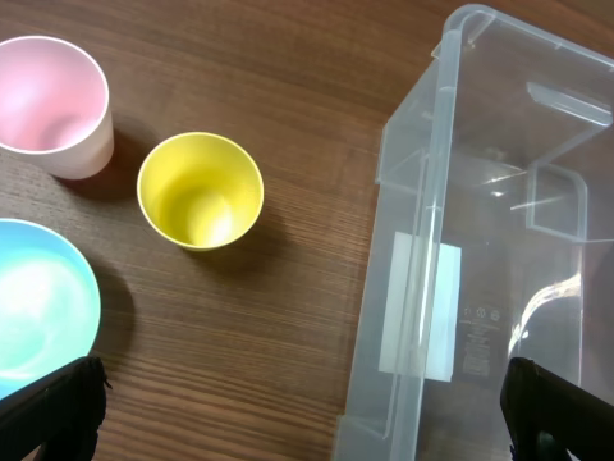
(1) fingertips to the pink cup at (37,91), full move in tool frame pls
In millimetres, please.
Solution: Left by 188 millimetres, up by 34 millimetres, forward by 229 millimetres
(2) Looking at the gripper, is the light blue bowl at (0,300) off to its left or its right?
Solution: Left
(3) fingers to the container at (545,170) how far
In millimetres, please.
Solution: 436 millimetres
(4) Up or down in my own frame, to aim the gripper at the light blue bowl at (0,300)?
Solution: Down
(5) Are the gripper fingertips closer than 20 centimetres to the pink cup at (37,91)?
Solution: Nope
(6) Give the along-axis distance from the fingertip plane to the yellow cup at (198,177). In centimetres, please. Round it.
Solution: 23 centimetres
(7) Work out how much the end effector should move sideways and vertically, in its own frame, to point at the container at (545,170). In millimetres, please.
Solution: Right by 252 millimetres, down by 62 millimetres
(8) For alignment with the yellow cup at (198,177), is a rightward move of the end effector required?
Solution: Nope
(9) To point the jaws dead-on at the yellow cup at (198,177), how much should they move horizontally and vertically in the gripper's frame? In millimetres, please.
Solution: Left by 83 millimetres, down by 31 millimetres
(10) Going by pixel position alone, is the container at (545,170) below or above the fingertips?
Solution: Above
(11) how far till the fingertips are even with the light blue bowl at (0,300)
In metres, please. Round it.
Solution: 0.17 metres
